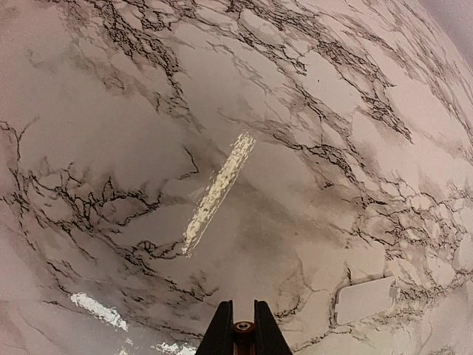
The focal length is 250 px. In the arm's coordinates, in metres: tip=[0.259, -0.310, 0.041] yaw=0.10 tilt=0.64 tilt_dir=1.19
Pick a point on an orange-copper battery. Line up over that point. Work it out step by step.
Orange-copper battery: pixel (244, 328)
Going straight down, the gripper lands at: (222, 289)
Offset right in the picture ≈ -0.004 m
Offset up in the picture ≈ -0.002 m
Picture right, in the arm's axes = (cos(yaw), sin(yaw)) = (cos(0.10), sin(0.10)) = (0.995, 0.100)
Picture up, in the arm's axes = (-sin(yaw), cos(yaw)) = (-0.100, 0.995)
Move = offset right × picture right + offset up × picture up = -0.004 × (0.995, 0.100) + (-0.002) × (-0.100, 0.995) = (-0.004, -0.002) m
New position = tip + move = (0.259, -0.310) + (-0.004, -0.002) = (0.255, -0.312) m
Distance to move = √((-0.004)² + (-0.002)²) = 0.004 m
Lined up before moving (within 0.02 m)? 0.004 < 0.02, so yes
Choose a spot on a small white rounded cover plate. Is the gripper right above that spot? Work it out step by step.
Small white rounded cover plate: pixel (364, 299)
Going straight down, the gripper lands at: (222, 289)
Offset right in the picture ≈ 0.102 m
Offset up in the picture ≈ -0.025 m
Picture right, in the arm's axes = (cos(yaw), sin(yaw)) = (cos(0.10), sin(0.10)) = (0.995, 0.100)
Picture up, in the arm's axes = (-sin(yaw), cos(yaw)) = (-0.100, 0.995)
Move = offset right × picture right + offset up × picture up = 0.102 × (0.995, 0.100) + (-0.025) × (-0.100, 0.995) = (0.104, -0.015) m
New position = tip + move = (0.259, -0.310) + (0.104, -0.015) = (0.363, -0.325) m
Distance to move = √(0.104² + (-0.015)²) = 0.105 m
Lined up (within 0.02 m)? 0.105 ≥ 0.02, so no
